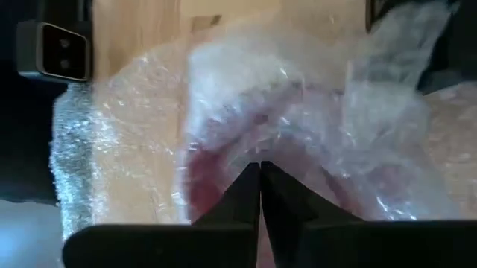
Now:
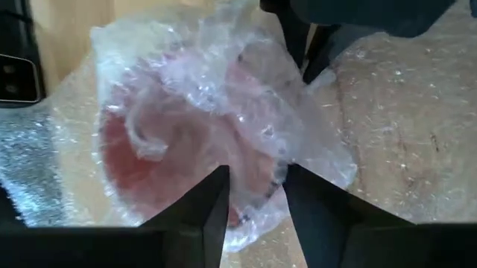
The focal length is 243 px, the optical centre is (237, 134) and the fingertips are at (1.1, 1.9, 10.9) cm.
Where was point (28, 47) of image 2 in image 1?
[83, 20]
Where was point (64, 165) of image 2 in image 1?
[103, 164]
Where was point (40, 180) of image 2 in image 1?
[80, 173]
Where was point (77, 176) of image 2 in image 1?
[115, 177]
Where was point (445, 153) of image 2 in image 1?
out of view
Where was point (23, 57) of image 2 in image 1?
[79, 33]
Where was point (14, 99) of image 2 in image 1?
[65, 75]
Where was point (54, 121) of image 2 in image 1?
[102, 117]
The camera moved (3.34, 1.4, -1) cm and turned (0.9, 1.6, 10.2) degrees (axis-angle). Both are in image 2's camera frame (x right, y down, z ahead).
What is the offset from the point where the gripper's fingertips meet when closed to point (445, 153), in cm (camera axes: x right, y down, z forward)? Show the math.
In image 1: out of view, so can't triangulate
Estimated depth ≈ 17.2 cm
Right of the camera ≈ 14.9 cm
Down from the camera ≈ 1.4 cm
From the fingertips = (right, down, depth) − fingertips = (14.9, 1.4, 17.2) − (1.1, 1.9, 10.9) = (13.8, -0.5, 6.3) cm
Between the fingers? no
